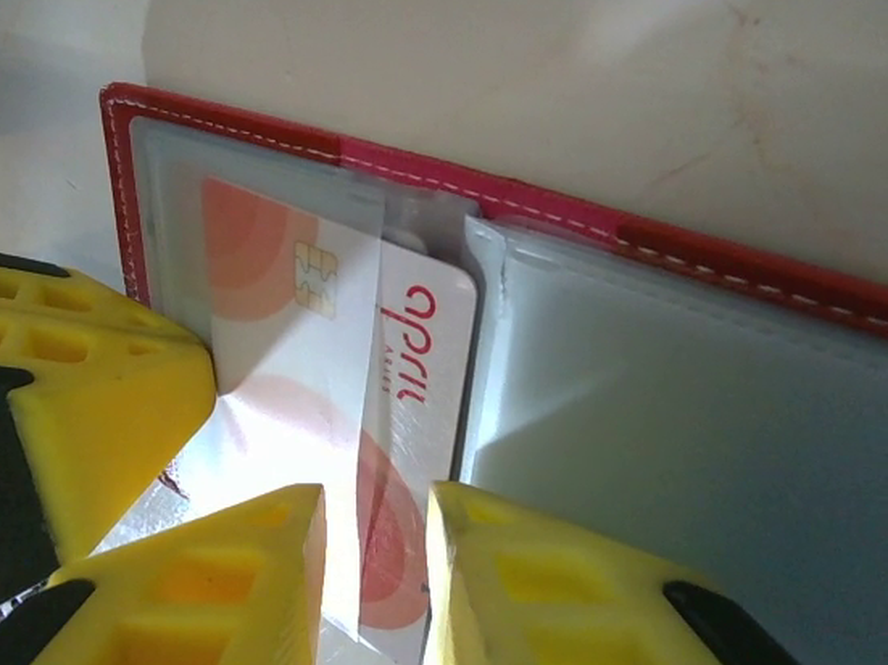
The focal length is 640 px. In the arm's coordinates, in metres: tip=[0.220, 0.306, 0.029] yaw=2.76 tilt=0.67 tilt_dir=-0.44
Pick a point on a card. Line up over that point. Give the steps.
Card: at (427, 297)
Going straight down, the gripper lands at: (419, 476)
Gap right in the image ≈ 0.000 m
Gap up in the image ≈ 0.031 m
Image right, in the arm's axes = (cos(yaw), sin(yaw)) = (cos(2.76), sin(2.76)) = (-0.928, 0.372)
Image up, in the arm's axes = (-sin(yaw), cos(yaw)) = (-0.372, -0.928)
Move = gap right × image right + gap up × image up = 0.000 × (-0.928, 0.372) + 0.031 × (-0.372, -0.928) = (-0.012, -0.029) m
New position = tip + move = (0.220, 0.306) + (-0.012, -0.029) = (0.208, 0.277) m
Distance to move = √((-0.012)² + (-0.029)²) = 0.031 m
Lined up before moving (within 0.02 m)? 0.031 ≥ 0.02, so no
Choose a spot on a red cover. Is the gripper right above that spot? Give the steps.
Red cover: at (771, 279)
Going straight down, the gripper lands at: (419, 476)
Gap right in the image ≈ 0.039 m
Gap up in the image ≈ 0.043 m
Image right, in the arm's axes = (cos(yaw), sin(yaw)) = (cos(2.76), sin(2.76)) = (-0.928, 0.372)
Image up, in the arm's axes = (-sin(yaw), cos(yaw)) = (-0.372, -0.928)
Move = gap right × image right + gap up × image up = 0.039 × (-0.928, 0.372) + 0.043 × (-0.372, -0.928) = (-0.052, -0.025) m
New position = tip + move = (0.220, 0.306) + (-0.052, -0.025) = (0.168, 0.281) m
Distance to move = √((-0.052)² + (-0.025)²) = 0.058 m
Lined up (within 0.02 m)? 0.058 ≥ 0.02, so no
